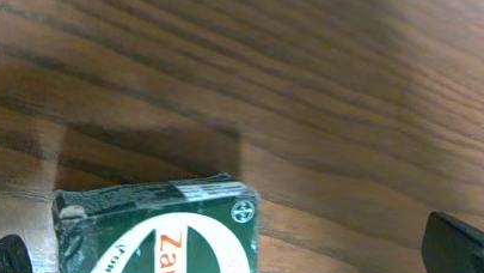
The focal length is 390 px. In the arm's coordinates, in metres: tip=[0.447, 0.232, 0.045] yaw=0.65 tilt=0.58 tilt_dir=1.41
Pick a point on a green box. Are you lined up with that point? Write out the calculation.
Green box: pixel (159, 238)
Spot straight below the gripper: (187, 237)
Error right in the image ≈ -0.009 m
Error up in the image ≈ 0.000 m
Image right, in the arm's axes = (cos(yaw), sin(yaw)) = (cos(0.65), sin(0.65)) = (0.796, 0.605)
Image up, in the arm's axes = (-sin(yaw), cos(yaw)) = (-0.605, 0.796)
Move = error right × image right + error up × image up = -0.009 × (0.796, 0.605) + 0.000 × (-0.605, 0.796) = (-0.007, -0.005) m
Goal = tip + move = (0.447, 0.232) + (-0.007, -0.005) = (0.440, 0.227) m
Distance to move = √((-0.007)² + (-0.005)²) = 0.009 m
Lined up (within 0.02 m)? 0.009 < 0.02, so yes
